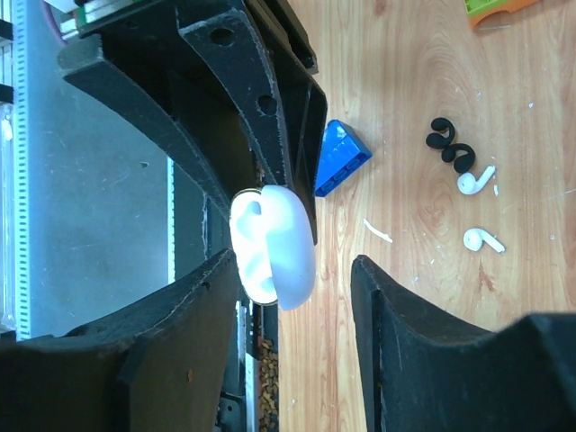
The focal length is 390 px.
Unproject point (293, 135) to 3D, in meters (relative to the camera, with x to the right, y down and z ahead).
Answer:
(0.003, -0.037, 0.179)

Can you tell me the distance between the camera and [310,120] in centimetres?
19.4

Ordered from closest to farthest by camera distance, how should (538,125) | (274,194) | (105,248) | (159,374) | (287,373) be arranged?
1. (159,374)
2. (274,194)
3. (538,125)
4. (287,373)
5. (105,248)

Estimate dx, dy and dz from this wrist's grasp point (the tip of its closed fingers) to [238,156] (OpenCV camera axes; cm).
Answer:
(-2.7, -4.8, 5.0)

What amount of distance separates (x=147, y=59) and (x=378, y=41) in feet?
0.878

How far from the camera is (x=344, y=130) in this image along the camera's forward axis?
1.111 ft

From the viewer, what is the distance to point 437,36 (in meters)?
0.326

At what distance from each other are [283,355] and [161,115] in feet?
1.052

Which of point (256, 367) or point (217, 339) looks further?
point (256, 367)

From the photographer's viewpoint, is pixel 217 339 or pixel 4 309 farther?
pixel 4 309

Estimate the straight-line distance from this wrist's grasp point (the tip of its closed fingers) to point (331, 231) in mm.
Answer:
235

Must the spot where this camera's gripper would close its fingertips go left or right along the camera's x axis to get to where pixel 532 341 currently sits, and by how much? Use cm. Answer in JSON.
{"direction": "right", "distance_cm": 1.9}

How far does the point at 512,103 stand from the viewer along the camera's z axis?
29.6cm

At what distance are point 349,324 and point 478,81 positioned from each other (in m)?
0.246

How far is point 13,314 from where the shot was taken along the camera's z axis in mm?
699

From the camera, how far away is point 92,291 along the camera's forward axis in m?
0.581

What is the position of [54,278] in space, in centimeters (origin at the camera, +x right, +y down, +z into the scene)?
(-37.2, 10.0, 63.4)

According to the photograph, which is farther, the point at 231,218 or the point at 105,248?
the point at 105,248

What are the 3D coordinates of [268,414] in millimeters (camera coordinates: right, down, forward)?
(-21, 225, 439)

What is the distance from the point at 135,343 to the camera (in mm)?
68

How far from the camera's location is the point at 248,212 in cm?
17.3

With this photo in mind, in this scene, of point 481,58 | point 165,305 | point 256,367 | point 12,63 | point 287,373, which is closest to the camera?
point 165,305

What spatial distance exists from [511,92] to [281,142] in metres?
0.239

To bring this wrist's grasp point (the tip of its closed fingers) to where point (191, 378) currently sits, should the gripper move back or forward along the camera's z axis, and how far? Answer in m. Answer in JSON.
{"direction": "back", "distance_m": 0.059}

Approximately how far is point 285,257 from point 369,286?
57 mm

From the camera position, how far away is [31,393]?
0.045m

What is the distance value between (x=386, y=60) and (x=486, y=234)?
17.9 cm
